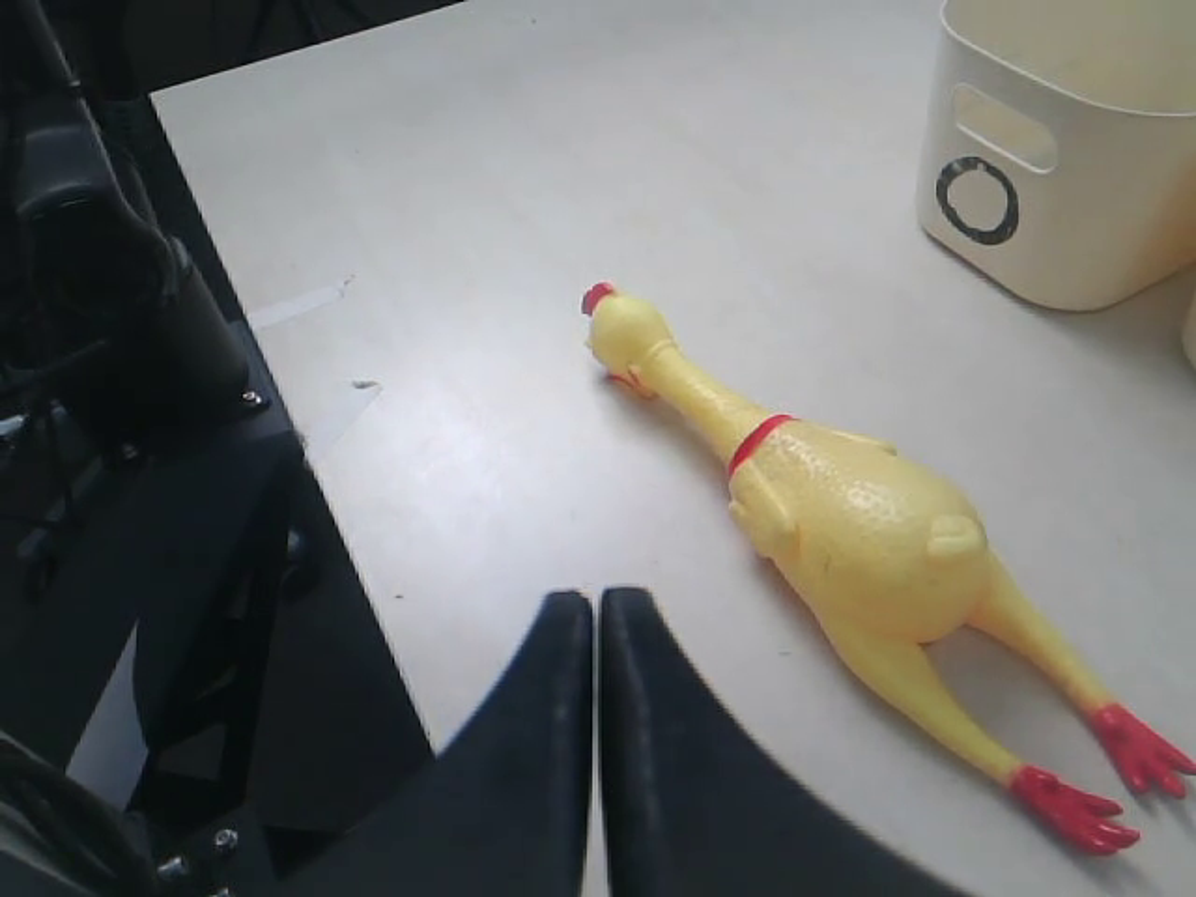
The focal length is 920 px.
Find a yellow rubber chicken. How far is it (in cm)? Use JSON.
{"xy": [882, 546], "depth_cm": 39.3}
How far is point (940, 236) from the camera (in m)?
0.618
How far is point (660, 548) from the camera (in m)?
0.480
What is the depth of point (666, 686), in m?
0.090
